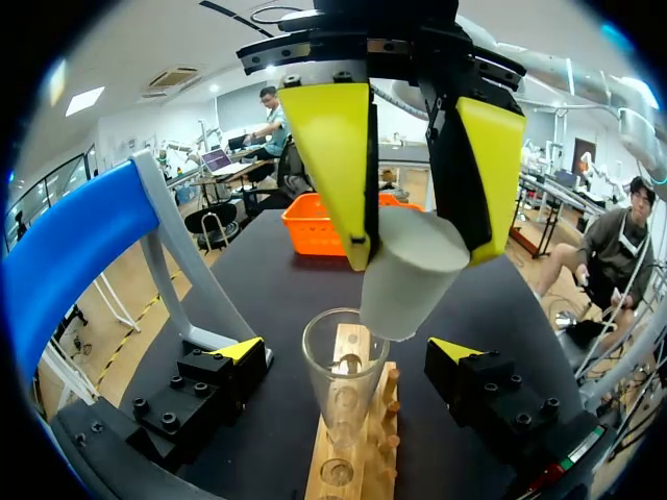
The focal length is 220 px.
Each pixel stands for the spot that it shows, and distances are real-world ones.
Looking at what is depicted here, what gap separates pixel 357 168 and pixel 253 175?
2537mm

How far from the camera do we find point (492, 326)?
0.28 meters

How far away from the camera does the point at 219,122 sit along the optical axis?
4.51 m

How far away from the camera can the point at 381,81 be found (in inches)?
139.35

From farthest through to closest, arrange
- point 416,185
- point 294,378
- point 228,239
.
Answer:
point 416,185 → point 228,239 → point 294,378

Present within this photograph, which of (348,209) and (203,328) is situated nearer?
(348,209)

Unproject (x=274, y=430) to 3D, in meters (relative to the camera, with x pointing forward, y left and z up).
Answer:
(0.179, 0.075, -0.186)

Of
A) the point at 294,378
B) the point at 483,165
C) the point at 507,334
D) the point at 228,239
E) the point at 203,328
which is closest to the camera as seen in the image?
the point at 483,165

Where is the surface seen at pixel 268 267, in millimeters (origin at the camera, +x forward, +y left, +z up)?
(430, 153, -14)

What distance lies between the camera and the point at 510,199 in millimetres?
68

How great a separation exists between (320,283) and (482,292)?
0.29 m

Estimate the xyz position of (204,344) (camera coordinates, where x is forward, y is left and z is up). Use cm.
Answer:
(25.6, 20.0, -12.1)

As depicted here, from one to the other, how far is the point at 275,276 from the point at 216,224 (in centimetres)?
89.0

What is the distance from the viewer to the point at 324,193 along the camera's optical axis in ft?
0.23

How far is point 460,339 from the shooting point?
0.27 m

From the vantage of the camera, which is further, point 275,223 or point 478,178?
point 275,223

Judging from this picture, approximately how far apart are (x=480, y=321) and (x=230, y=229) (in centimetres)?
136.4

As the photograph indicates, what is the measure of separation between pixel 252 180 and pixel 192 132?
3871 millimetres

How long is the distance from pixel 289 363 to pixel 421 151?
7.909ft

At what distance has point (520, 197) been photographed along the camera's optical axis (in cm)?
191.9

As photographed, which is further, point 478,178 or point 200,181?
point 200,181

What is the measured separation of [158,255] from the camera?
185mm

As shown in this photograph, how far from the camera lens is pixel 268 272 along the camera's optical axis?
415mm
